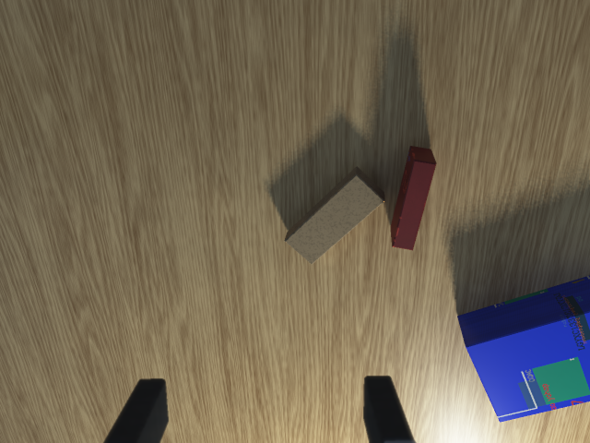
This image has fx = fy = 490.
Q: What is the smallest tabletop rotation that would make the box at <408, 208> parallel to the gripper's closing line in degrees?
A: 82
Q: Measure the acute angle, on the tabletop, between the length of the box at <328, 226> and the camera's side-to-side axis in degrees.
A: 48
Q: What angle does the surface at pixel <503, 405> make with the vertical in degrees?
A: 90
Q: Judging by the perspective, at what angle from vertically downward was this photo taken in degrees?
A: 27
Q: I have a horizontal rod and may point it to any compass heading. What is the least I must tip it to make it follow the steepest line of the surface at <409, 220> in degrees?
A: 0
